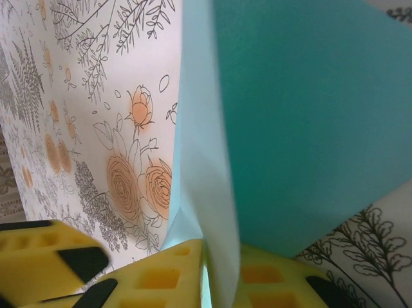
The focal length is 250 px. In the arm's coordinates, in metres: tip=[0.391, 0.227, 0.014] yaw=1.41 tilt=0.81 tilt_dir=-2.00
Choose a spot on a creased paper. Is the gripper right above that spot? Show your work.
Creased paper: at (309, 128)
Where the gripper would land: (217, 245)
Offset right in the image ~ 0.033 m
Offset up in the image ~ 0.048 m
Image right, in the arm's axes = (cos(yaw), sin(yaw)) = (cos(1.41), sin(1.41)) = (0.160, 0.987)
Image up, in the arm's axes = (-sin(yaw), cos(yaw)) = (-0.987, 0.160)
Move = offset right * image right + offset up * image up = 0.033 * (0.160, 0.987) + 0.048 * (-0.987, 0.160) = (-0.042, 0.040) m
Target = tip + move = (0.391, 0.227) + (-0.042, 0.040) = (0.349, 0.267) m
Length of the move = sqrt((-0.042)**2 + 0.040**2) = 0.058 m
Lined up (within 0.02 m)? 0.058 >= 0.02, so no
